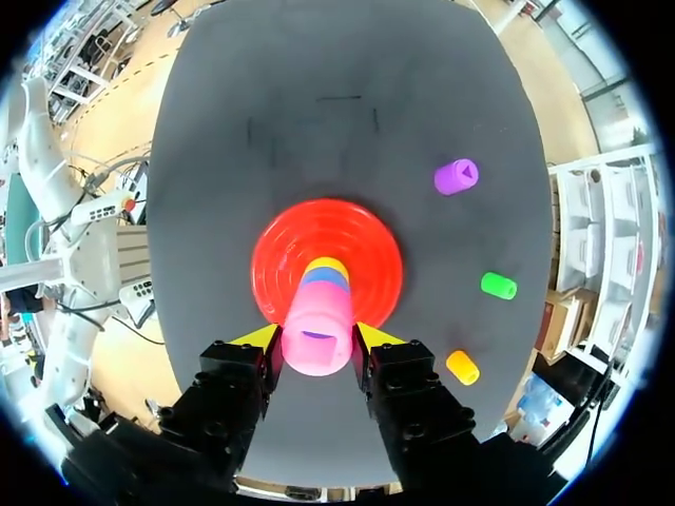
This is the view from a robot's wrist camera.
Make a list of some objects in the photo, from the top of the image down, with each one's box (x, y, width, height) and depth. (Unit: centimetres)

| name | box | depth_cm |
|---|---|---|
| purple cylinder | [435, 159, 44, 36] | 19.3 |
| red plate | [251, 199, 152, 128] | 22.7 |
| green cylinder | [481, 272, 37, 28] | 22.9 |
| yellow cup | [446, 350, 34, 36] | 24.0 |

